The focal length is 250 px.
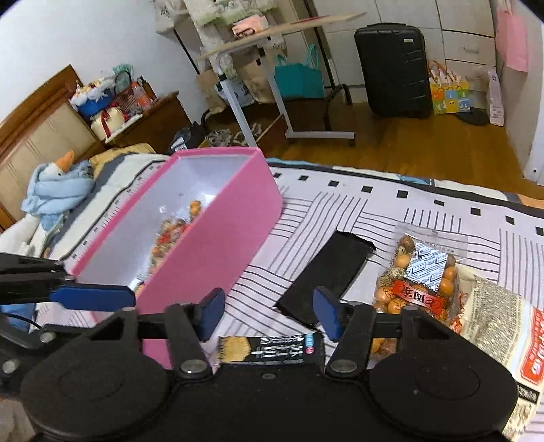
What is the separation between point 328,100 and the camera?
119.6 cm

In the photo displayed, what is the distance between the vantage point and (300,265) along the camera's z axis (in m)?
0.309

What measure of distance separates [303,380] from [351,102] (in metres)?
1.748

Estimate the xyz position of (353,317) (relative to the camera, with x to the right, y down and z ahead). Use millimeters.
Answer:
(30, 28, 85)

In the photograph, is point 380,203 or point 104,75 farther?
point 104,75

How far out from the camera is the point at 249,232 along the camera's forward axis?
32.3cm

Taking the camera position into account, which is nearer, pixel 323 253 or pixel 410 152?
pixel 323 253

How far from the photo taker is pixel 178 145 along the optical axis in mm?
1120

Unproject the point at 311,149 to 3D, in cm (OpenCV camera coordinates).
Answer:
(21.6, -45.9, 123.8)

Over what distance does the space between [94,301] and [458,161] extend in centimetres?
127.9

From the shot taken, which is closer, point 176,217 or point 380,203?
point 380,203

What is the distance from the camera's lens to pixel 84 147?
1018 millimetres

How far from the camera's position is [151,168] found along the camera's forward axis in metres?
0.723

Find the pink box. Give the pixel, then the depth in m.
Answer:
(218,245), 0.284 m

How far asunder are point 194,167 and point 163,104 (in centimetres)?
98.5

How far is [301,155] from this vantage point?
122.6 centimetres

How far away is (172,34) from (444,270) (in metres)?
2.059

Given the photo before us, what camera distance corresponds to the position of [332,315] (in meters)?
0.100
